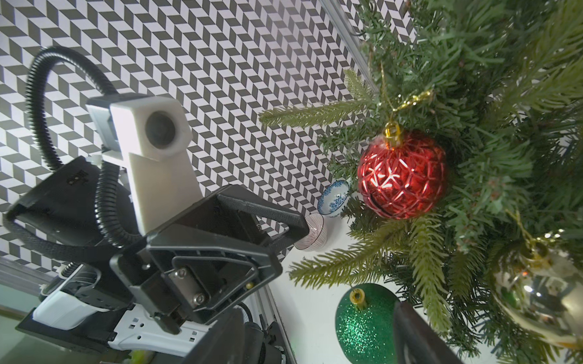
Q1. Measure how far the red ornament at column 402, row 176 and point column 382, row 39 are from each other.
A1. 10.5 cm

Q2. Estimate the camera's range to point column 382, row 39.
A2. 16.7 cm

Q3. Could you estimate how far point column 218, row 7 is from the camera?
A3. 57.0 cm

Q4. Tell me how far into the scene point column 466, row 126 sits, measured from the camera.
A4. 12.8 cm

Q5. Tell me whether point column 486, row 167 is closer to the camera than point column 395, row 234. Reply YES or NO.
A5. YES

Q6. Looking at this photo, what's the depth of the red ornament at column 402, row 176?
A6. 12.7 cm

